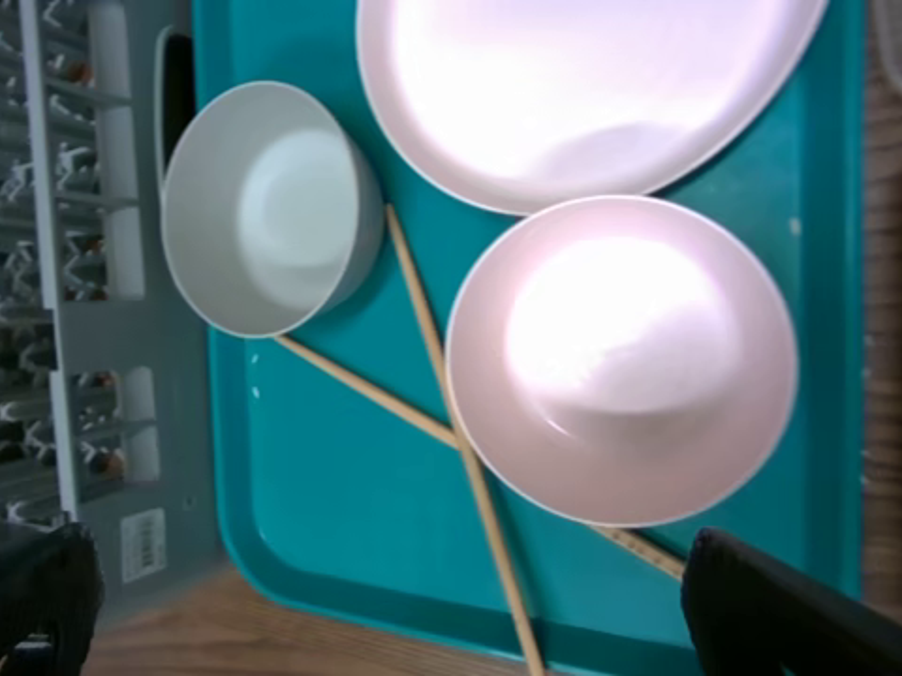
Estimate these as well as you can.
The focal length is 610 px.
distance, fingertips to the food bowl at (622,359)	0.191 meters
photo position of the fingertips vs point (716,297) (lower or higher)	lower
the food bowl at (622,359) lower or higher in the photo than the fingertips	higher
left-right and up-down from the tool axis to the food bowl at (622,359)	0.097 meters to the right / 0.045 meters down
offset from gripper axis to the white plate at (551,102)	0.069 meters to the right / 0.054 meters up
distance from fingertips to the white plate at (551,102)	0.229 meters
